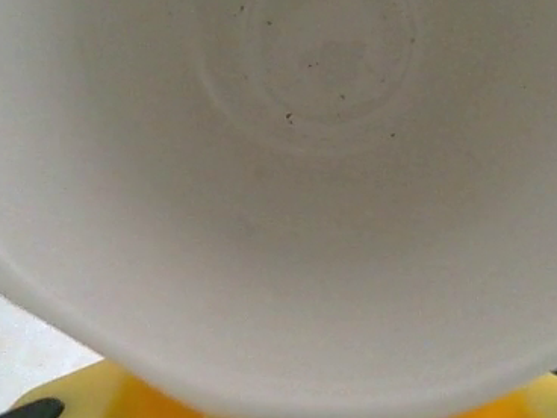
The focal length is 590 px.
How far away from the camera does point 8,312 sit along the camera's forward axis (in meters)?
0.676

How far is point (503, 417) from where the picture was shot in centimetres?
6.4

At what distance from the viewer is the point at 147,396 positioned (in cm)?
6.9

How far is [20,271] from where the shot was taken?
0.057m

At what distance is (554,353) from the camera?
5.2 cm

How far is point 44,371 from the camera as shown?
0.670 m
